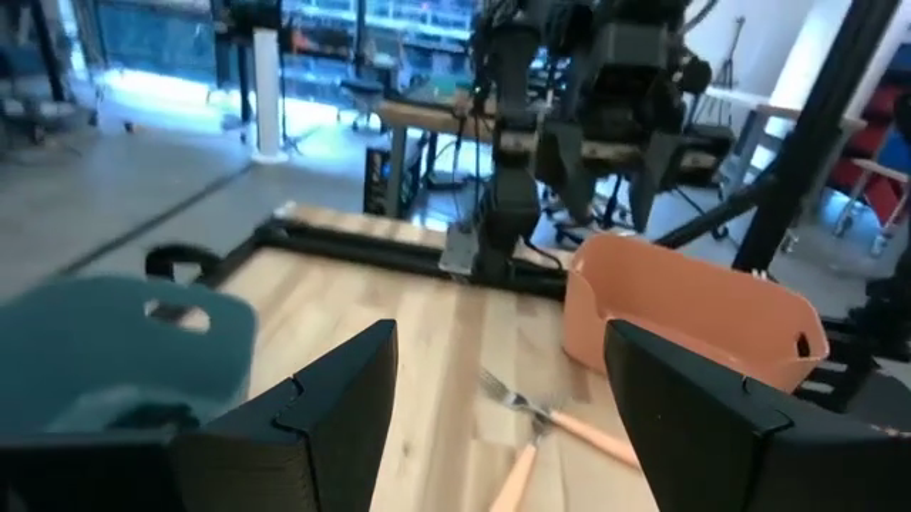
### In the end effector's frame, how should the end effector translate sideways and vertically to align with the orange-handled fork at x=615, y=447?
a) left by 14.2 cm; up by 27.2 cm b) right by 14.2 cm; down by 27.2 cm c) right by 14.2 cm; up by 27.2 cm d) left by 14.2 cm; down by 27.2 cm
b

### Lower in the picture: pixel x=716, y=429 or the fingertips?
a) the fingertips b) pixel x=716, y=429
b

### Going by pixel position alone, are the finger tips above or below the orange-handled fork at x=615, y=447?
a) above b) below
a

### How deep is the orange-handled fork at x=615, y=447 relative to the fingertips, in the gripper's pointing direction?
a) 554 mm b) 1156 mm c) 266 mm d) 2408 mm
c

